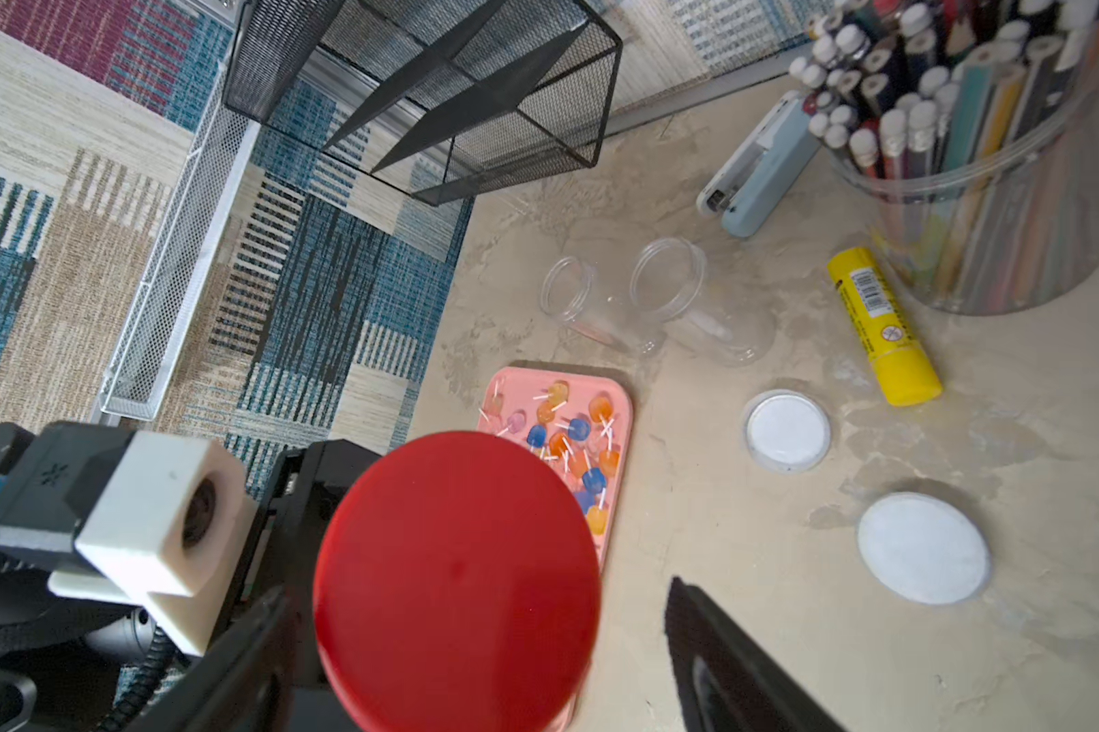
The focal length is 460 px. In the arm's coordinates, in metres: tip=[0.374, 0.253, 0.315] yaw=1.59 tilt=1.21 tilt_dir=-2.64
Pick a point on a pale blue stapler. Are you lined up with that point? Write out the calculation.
Pale blue stapler: pixel (757, 176)
Going straight down, the gripper lands at: (486, 619)
Offset right in the image ≈ 0.027 m
Offset up in the image ≈ 0.299 m
Image right, in the arm's axes = (cos(yaw), sin(yaw)) = (cos(1.59), sin(1.59)) = (-0.019, 1.000)
Image up, in the arm's axes = (-sin(yaw), cos(yaw)) = (-1.000, -0.019)
Move = offset right · image right + offset up · image up = 0.027 · (-0.019, 1.000) + 0.299 · (-1.000, -0.019) = (-0.300, 0.021) m
Target = tip + move = (0.374, 0.253) + (-0.300, 0.021) = (0.074, 0.274) m
Length of the move = √((-0.300)² + 0.021²) = 0.301 m
Lined up (within 0.02 m)? 0.301 ≥ 0.02, so no
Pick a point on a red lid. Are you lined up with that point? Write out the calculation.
Red lid: pixel (457, 576)
Going straight down, the gripper lands at: (486, 619)
Offset right in the image ≈ -0.002 m
Offset up in the image ≈ 0.007 m
Image right, in the arm's axes = (cos(yaw), sin(yaw)) = (cos(1.59), sin(1.59)) = (-0.019, 1.000)
Image up, in the arm's axes = (-sin(yaw), cos(yaw)) = (-1.000, -0.019)
Move = offset right · image right + offset up · image up = -0.002 · (-0.019, 1.000) + 0.007 · (-1.000, -0.019) = (-0.007, -0.002) m
Target = tip + move = (0.374, 0.253) + (-0.007, -0.002) = (0.367, 0.251) m
Length of the move = √((-0.007)² + (-0.002)²) = 0.007 m
Lined up (within 0.02 m)? 0.007 < 0.02, so yes
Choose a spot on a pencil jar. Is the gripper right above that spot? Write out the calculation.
Pencil jar: pixel (989, 235)
Going straight down, the gripper lands at: (486, 619)
Offset right in the image ≈ 0.109 m
Offset up in the image ≈ 0.150 m
Image right, in the arm's axes = (cos(yaw), sin(yaw)) = (cos(1.59), sin(1.59)) = (-0.019, 1.000)
Image up, in the arm's axes = (-sin(yaw), cos(yaw)) = (-1.000, -0.019)
Move = offset right · image right + offset up · image up = 0.109 · (-0.019, 1.000) + 0.150 · (-1.000, -0.019) = (-0.152, 0.106) m
Target = tip + move = (0.374, 0.253) + (-0.152, 0.106) = (0.222, 0.359) m
Length of the move = √((-0.152)² + 0.106²) = 0.185 m
Lined up (within 0.02 m)? 0.185 ≥ 0.02, so no
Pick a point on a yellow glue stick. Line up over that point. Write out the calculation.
Yellow glue stick: pixel (902, 369)
Going straight down, the gripper lands at: (486, 619)
Offset right in the image ≈ 0.056 m
Offset up in the image ≈ 0.128 m
Image right, in the arm's axes = (cos(yaw), sin(yaw)) = (cos(1.59), sin(1.59)) = (-0.019, 1.000)
Image up, in the arm's axes = (-sin(yaw), cos(yaw)) = (-1.000, -0.019)
Move = offset right · image right + offset up · image up = 0.056 · (-0.019, 1.000) + 0.128 · (-1.000, -0.019) = (-0.129, 0.054) m
Target = tip + move = (0.374, 0.253) + (-0.129, 0.054) = (0.245, 0.307) m
Length of the move = √((-0.129)² + 0.054²) = 0.140 m
Already lined up (within 0.02 m)? 0.140 ≥ 0.02, so no
